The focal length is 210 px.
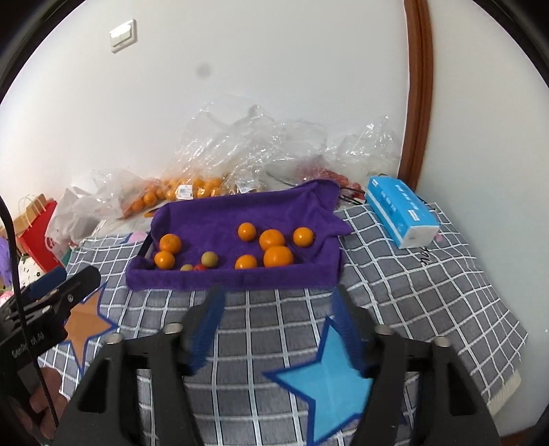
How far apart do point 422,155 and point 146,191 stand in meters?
0.80

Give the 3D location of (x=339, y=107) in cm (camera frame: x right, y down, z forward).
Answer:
(16.0, -32.9, 46.6)

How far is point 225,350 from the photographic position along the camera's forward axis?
224mm

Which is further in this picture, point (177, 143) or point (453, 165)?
point (177, 143)

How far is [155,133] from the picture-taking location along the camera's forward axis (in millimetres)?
459

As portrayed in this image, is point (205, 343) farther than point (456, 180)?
No

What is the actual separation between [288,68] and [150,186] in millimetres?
474

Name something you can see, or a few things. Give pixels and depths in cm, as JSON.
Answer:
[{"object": "tissue pack", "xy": [401, 212], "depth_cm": 31.1}, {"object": "blue star", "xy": [326, 381], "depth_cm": 18.8}]

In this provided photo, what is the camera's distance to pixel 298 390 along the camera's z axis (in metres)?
0.18

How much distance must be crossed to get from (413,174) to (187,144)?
25.49 inches

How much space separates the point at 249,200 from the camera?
43.3cm

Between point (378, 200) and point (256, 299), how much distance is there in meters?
0.29

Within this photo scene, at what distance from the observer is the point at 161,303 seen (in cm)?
27.7

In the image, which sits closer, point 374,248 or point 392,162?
point 374,248

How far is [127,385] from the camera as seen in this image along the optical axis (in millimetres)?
45

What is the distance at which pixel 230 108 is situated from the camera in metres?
0.45

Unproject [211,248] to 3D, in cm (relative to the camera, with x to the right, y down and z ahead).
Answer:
(-11.8, 2.6, 35.8)

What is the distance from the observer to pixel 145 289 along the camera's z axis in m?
0.29
